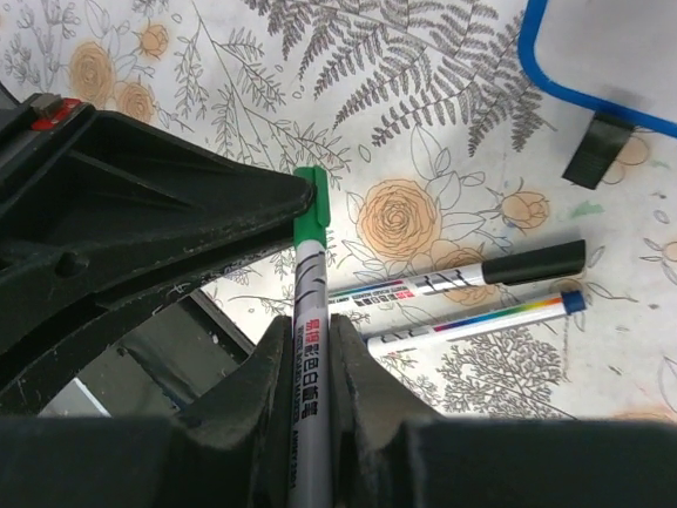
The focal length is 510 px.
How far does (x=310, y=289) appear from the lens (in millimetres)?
149

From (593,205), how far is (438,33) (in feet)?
0.32

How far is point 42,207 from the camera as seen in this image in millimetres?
151

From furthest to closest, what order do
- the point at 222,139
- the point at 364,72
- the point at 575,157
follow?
the point at 222,139
the point at 364,72
the point at 575,157

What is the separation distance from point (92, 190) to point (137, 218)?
2.1 cm

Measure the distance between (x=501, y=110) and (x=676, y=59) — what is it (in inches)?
2.74

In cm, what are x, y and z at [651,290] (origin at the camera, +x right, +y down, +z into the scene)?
(12.5, 1.5, 20.8)

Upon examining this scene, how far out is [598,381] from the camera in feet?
0.73

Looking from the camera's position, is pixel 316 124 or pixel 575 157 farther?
pixel 316 124

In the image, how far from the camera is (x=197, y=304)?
0.31 m

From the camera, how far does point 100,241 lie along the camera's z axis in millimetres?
143

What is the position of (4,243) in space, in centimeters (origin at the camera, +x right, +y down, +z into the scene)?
(-9.4, -0.3, 13.7)

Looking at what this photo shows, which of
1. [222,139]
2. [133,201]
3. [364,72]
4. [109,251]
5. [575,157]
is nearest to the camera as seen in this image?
[109,251]

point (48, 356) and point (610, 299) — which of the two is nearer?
point (48, 356)

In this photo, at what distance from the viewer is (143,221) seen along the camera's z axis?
0.16m

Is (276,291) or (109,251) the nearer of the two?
(109,251)

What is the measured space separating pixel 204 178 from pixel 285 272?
109mm

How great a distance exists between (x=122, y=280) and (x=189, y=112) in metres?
0.16

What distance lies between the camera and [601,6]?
155mm

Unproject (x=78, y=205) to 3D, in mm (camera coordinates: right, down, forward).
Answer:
(-86, -16, 163)

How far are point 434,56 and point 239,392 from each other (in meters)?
0.19

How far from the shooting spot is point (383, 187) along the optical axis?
0.806 feet

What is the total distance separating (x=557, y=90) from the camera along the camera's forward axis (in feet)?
0.61
